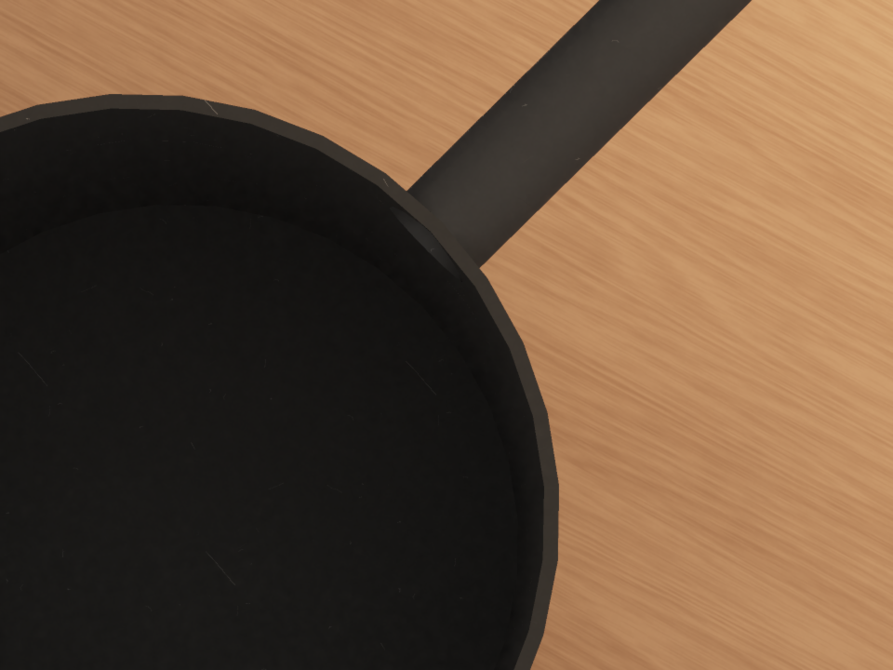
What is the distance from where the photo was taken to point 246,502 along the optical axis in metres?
0.637

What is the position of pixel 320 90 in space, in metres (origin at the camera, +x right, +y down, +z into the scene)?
(-0.030, -0.058, 0.654)

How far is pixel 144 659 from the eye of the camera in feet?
2.072

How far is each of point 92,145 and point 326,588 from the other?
0.394 feet

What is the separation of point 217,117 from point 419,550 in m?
0.128

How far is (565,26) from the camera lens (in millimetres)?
657

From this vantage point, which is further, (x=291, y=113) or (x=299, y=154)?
(x=291, y=113)

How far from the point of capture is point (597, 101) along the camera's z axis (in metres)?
0.551

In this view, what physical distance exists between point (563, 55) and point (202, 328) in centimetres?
13.2

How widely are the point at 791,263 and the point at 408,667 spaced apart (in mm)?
130

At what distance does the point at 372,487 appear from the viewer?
0.637 meters

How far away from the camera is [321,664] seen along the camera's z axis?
632mm

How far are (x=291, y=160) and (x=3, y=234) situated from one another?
0.089 meters

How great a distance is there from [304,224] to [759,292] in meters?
0.108

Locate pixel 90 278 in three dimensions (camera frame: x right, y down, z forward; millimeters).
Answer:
(-83, -13, 644)

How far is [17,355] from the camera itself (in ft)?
2.104

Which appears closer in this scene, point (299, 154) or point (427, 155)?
point (299, 154)

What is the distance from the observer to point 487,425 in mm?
639

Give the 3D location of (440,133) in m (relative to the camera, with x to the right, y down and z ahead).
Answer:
(-0.001, -0.048, 0.653)

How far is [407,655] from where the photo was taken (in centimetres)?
63.2
